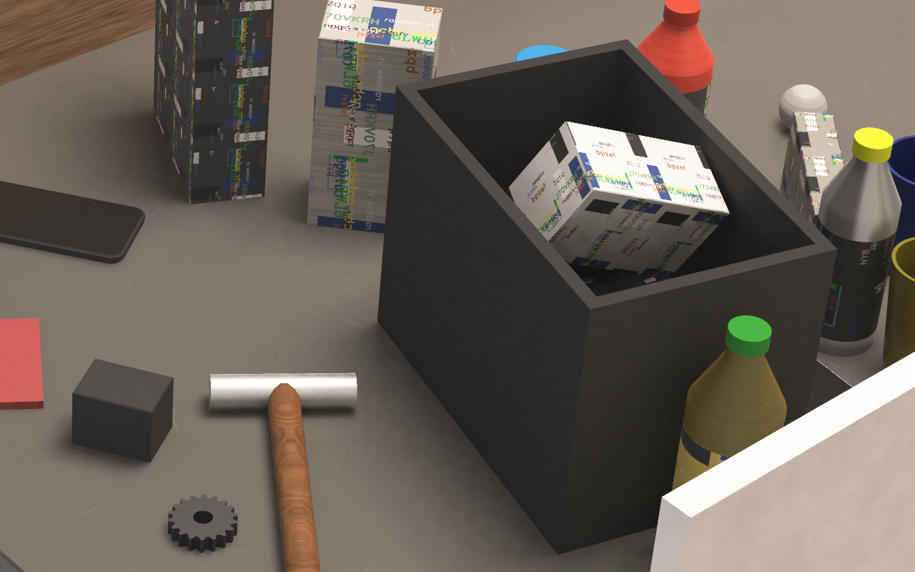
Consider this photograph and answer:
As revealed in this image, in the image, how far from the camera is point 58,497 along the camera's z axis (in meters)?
2.098

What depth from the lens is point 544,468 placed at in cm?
208.1

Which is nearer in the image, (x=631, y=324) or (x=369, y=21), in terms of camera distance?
(x=631, y=324)

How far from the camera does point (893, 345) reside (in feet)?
7.416

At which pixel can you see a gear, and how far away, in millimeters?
[199,514], 2082 millimeters

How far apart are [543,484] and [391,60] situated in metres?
0.402

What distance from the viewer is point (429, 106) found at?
84.75 inches

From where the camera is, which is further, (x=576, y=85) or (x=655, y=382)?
(x=576, y=85)

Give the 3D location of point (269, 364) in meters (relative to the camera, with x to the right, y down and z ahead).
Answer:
(-0.145, 0.060, 2.245)

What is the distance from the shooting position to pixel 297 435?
7.019 feet

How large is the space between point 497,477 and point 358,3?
1.405ft

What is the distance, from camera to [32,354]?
2220 millimetres

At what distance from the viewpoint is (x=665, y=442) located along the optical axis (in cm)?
207.6

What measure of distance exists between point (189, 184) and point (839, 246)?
21.34 inches

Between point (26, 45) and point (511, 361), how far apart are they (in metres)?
0.660

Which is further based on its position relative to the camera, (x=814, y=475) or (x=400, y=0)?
(x=400, y=0)

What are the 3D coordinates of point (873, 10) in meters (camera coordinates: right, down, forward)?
(0.396, -0.262, 2.765)

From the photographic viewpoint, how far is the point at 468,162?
2.096m
